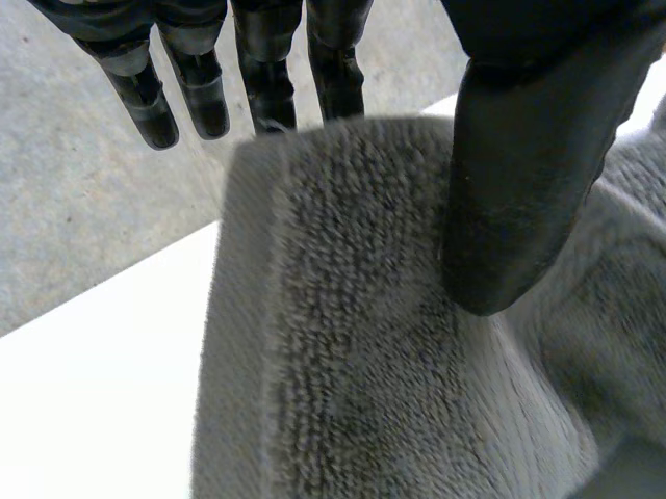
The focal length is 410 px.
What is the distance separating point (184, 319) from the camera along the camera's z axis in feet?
1.447

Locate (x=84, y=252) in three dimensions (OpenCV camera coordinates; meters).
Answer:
(-0.359, -0.001, 0.584)

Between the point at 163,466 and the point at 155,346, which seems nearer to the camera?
the point at 163,466

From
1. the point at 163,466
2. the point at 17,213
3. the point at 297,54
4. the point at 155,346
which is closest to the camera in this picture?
the point at 163,466

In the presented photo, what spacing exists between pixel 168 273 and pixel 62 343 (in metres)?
0.144

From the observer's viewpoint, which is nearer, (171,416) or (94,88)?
(171,416)

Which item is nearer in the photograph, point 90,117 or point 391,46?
point 90,117

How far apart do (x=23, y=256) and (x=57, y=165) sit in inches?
5.12

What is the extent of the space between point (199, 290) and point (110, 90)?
32.5cm

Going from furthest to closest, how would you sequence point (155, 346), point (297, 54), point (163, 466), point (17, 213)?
point (297, 54)
point (17, 213)
point (155, 346)
point (163, 466)

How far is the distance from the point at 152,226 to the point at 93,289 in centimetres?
12.4

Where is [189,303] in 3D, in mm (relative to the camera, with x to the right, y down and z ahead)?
(-165, 58, 468)

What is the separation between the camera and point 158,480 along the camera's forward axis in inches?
11.24

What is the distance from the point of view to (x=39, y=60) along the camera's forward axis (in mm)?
520

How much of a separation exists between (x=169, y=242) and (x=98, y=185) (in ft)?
0.424

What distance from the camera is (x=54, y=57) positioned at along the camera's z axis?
52.8cm

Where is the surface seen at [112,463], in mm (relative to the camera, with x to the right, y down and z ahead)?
(-168, 160, 308)

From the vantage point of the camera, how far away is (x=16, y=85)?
51.1 centimetres

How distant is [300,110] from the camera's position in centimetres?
75.4

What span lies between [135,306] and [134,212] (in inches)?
7.07

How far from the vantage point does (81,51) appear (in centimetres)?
54.4

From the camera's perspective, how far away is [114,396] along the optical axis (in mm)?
367

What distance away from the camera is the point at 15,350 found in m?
0.493
